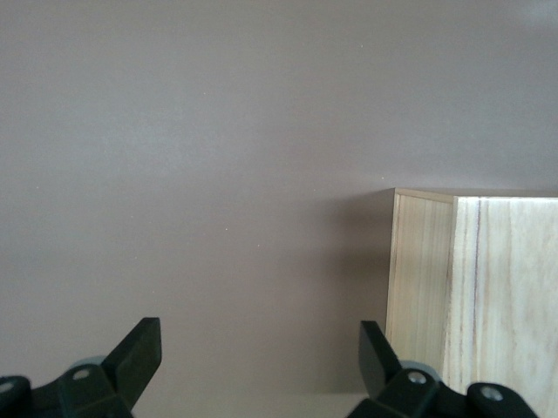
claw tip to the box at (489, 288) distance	15.2 in
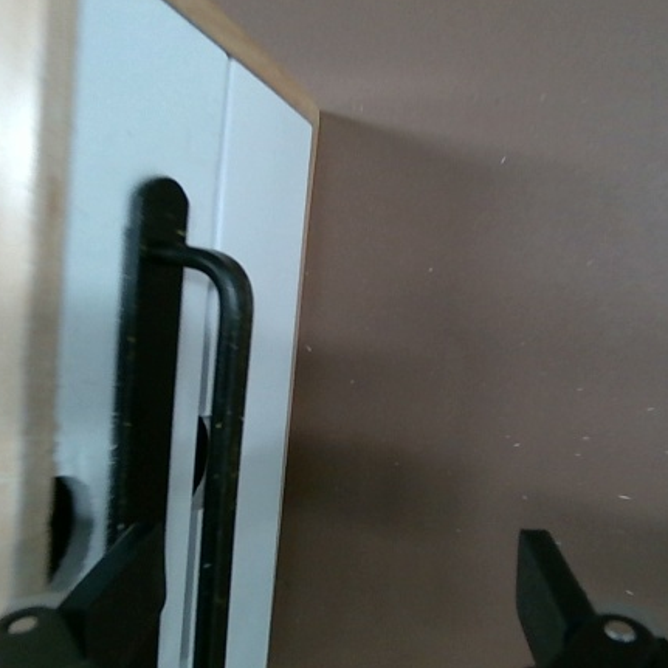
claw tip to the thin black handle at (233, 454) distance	2.1 in
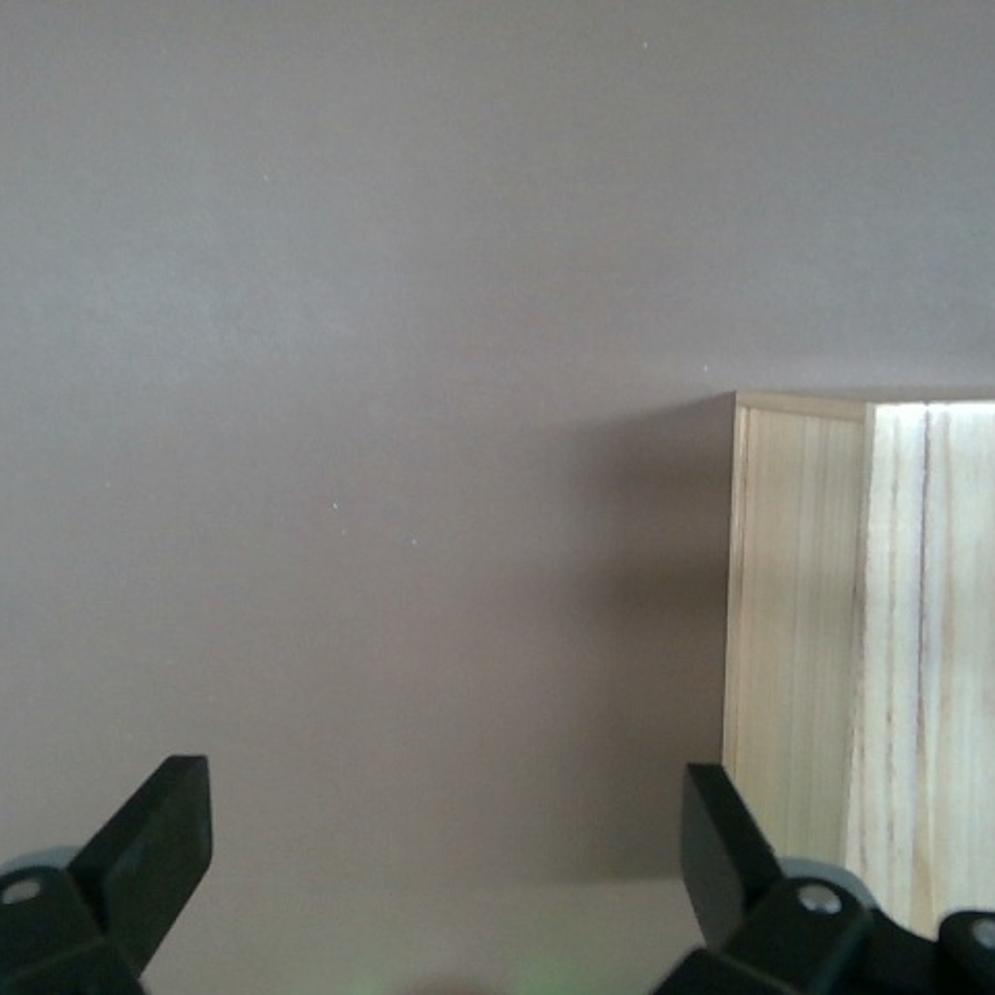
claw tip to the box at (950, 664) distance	14.7 in
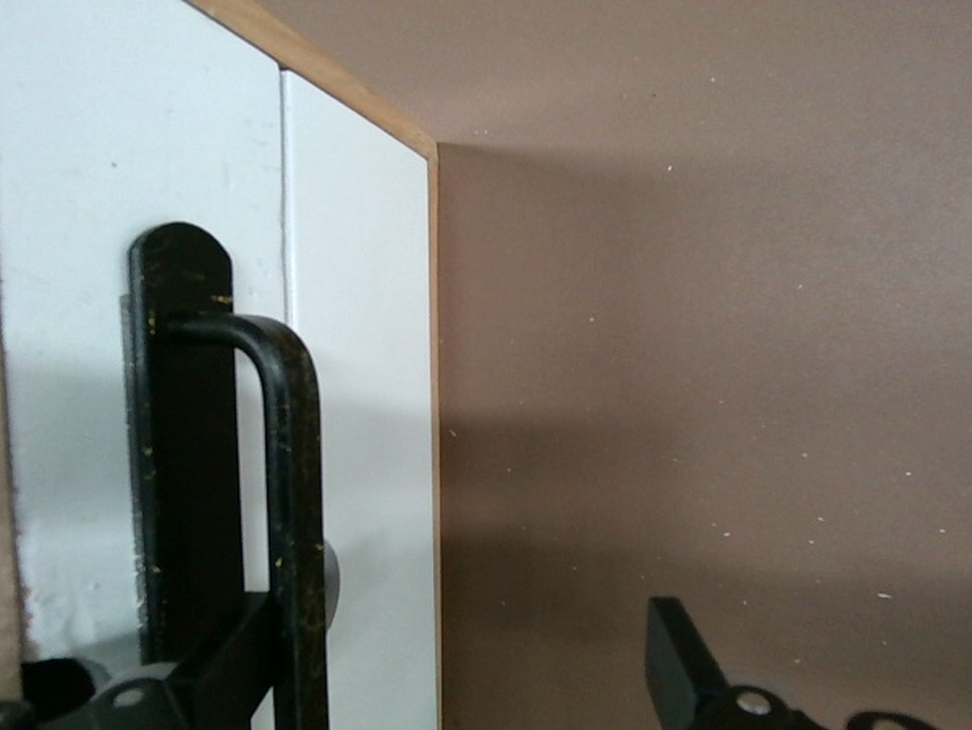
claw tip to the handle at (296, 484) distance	2.4 in
